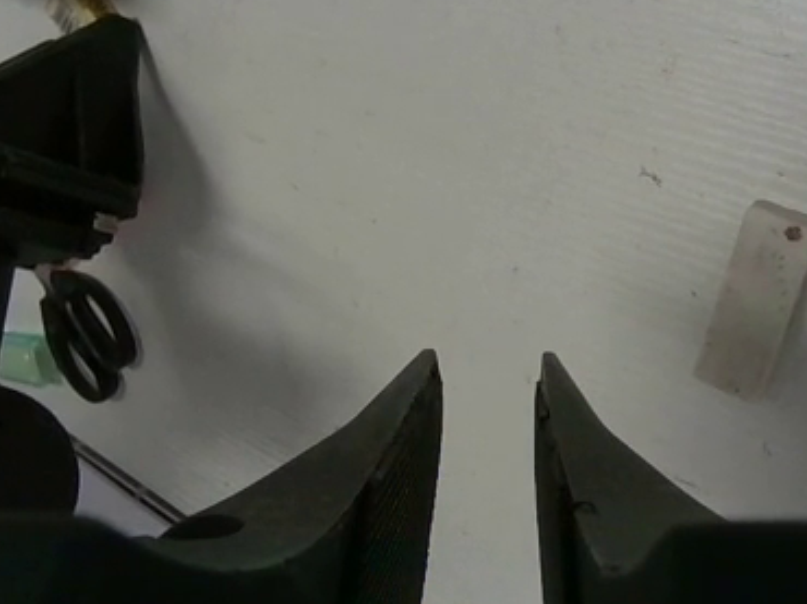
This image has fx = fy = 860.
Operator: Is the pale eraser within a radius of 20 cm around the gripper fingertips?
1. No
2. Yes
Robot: 2
